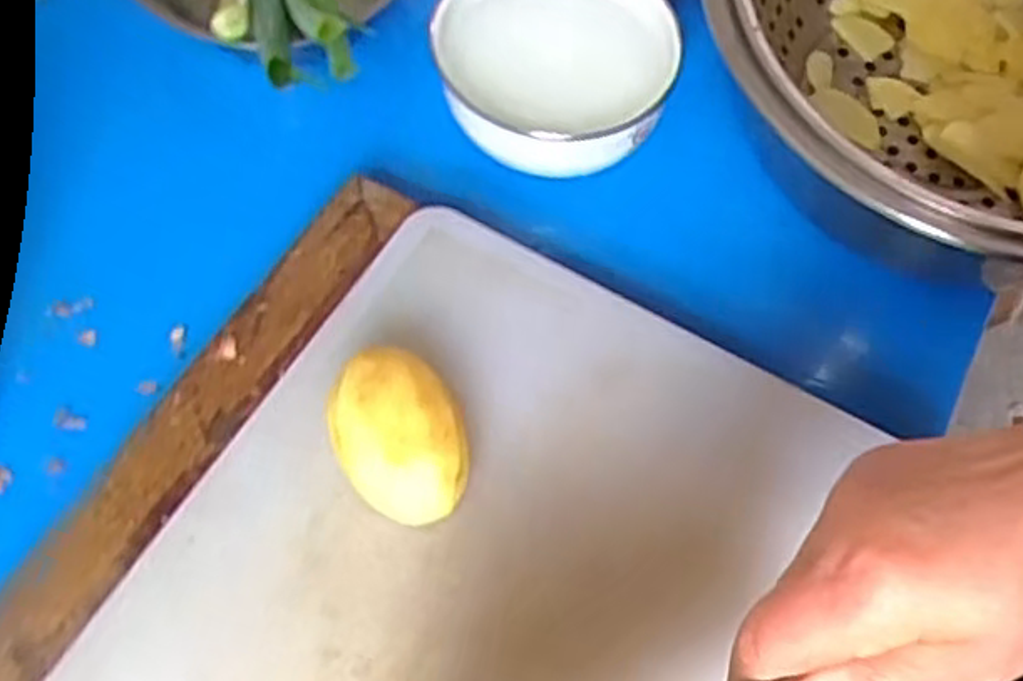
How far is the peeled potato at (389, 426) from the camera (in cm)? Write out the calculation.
Edge pixels: (400, 347), (400, 525)
True span ≈ 8.0 cm
Span in pixels = 525 - 347 = 178 px
Focal length ≈ 1040 px
Depth = focal length · true span / span in pixels = 1040 · 8.0 / 178 = 46.7 cm
